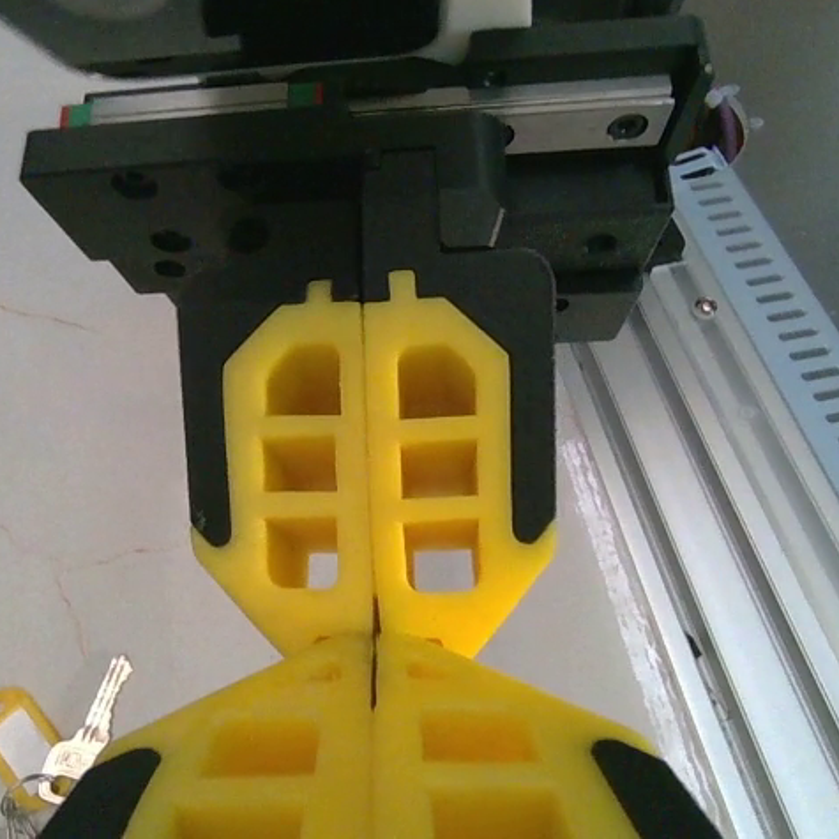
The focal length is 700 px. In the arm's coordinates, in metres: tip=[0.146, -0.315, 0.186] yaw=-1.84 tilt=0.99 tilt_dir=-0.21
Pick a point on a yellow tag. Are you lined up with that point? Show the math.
Yellow tag: at (15, 733)
Going straight down, the gripper lands at: (427, 768)
Gap right in the image ≈ -0.151 m
Gap up in the image ≈ 0.012 m
Image right, in the arm's axes = (cos(yaw), sin(yaw)) = (cos(-1.84), sin(-1.84)) = (-0.266, -0.964)
Image up, in the arm's axes = (-sin(yaw), cos(yaw)) = (0.964, -0.266)
Move = gap right × image right + gap up × image up = -0.151 × (-0.266, -0.964) + 0.012 × (0.964, -0.266) = (0.052, 0.142) m
Goal = tip + move = (0.146, -0.315) + (0.052, 0.142) = (0.198, -0.173) m
Length of the move = √(0.052² + 0.142²) = 0.151 m
Lined up (within 0.02 m)? 0.151 ≥ 0.02, so no
